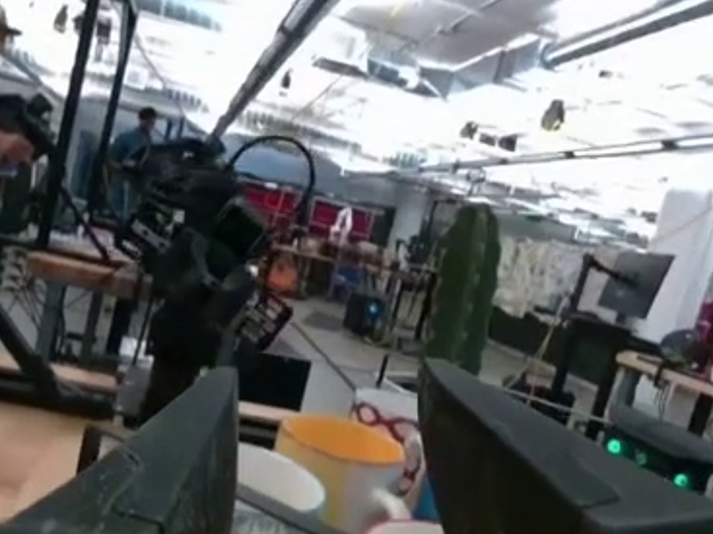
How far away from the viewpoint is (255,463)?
335 mm

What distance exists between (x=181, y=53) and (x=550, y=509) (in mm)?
5149

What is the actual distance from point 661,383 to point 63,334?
9.239ft

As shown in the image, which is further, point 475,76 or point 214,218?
point 475,76

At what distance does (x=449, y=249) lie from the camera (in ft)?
2.318

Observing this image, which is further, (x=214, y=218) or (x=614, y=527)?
(x=214, y=218)

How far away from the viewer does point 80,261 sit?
6.277 ft

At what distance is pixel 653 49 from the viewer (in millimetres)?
4540

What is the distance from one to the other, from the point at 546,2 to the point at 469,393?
4.754m

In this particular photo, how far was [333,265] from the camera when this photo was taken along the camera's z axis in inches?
205.80

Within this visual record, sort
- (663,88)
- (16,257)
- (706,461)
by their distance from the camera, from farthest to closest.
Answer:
(663,88), (706,461), (16,257)

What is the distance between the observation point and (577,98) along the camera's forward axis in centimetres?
528.7

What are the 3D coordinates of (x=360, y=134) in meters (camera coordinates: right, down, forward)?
(0.007, -1.121, 5.477)

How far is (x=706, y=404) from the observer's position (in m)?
3.339

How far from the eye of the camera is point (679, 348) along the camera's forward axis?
346.8 centimetres

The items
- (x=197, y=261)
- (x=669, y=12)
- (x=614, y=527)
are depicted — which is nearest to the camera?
(x=614, y=527)

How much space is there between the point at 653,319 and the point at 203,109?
11.280ft

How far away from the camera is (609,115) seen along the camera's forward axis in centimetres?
525.6

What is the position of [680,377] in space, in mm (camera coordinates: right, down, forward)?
(1498, 525, 3176)

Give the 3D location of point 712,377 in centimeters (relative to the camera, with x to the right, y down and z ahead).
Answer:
(167.3, 53.6, 325.6)

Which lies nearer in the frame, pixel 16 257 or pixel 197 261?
pixel 197 261

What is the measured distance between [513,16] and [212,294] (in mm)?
4532

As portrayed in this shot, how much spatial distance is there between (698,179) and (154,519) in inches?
219.17
